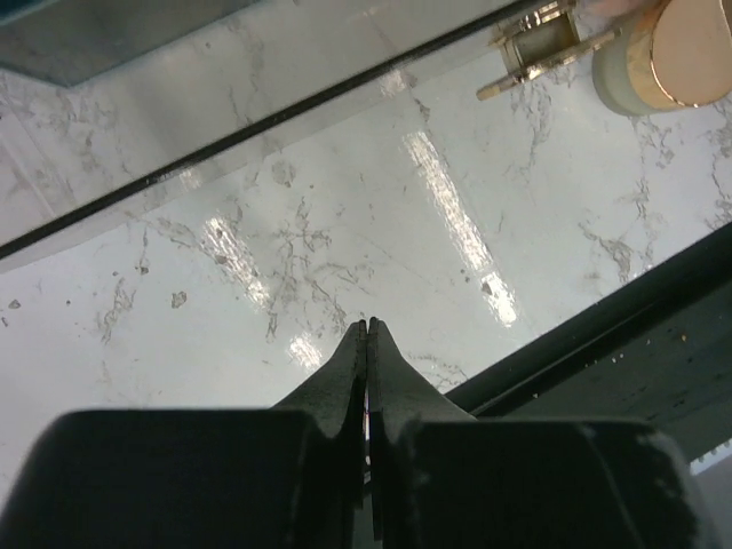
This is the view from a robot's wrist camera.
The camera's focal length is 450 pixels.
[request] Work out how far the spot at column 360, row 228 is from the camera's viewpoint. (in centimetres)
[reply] 25.6 centimetres
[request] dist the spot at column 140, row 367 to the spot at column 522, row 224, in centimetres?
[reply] 24.0 centimetres
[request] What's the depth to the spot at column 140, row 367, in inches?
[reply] 10.2 inches
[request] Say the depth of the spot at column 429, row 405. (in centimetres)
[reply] 8.0 centimetres
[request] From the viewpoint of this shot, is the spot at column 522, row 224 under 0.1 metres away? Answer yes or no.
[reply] no
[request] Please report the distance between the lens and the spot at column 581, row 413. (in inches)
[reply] 11.9 inches
